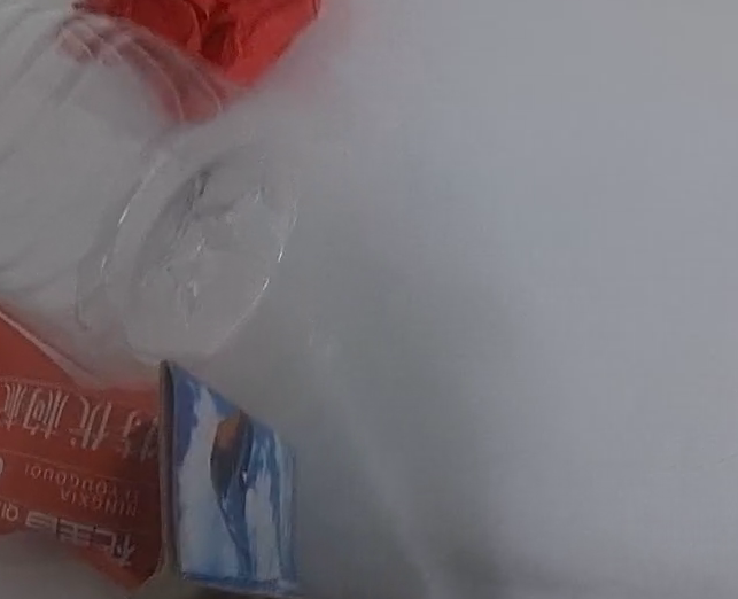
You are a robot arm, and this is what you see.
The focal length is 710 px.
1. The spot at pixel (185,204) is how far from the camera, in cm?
11.3 centimetres
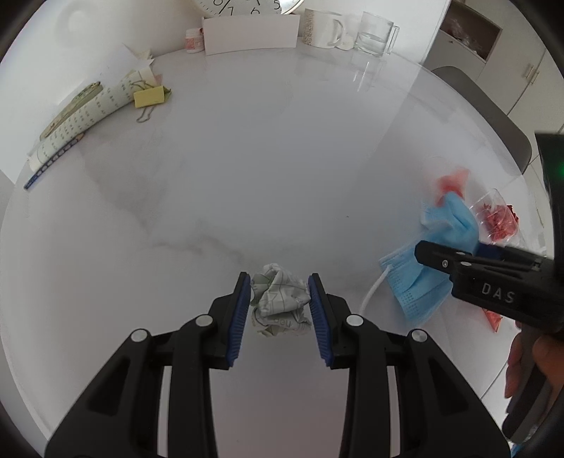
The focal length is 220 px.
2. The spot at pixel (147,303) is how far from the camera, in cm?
13.9 centimetres
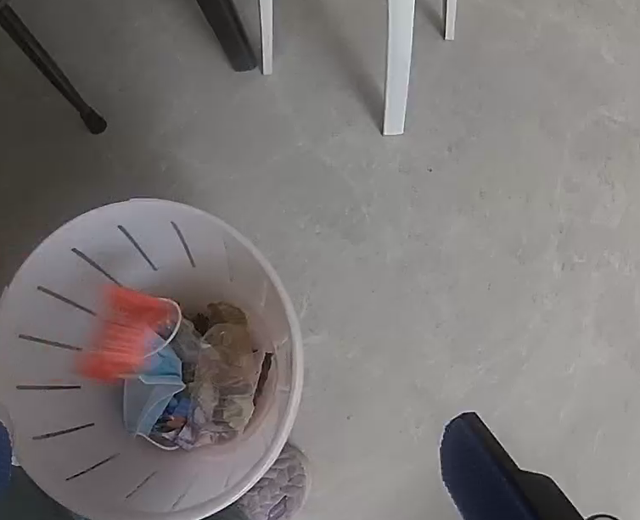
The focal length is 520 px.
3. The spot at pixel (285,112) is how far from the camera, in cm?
98.4 centimetres
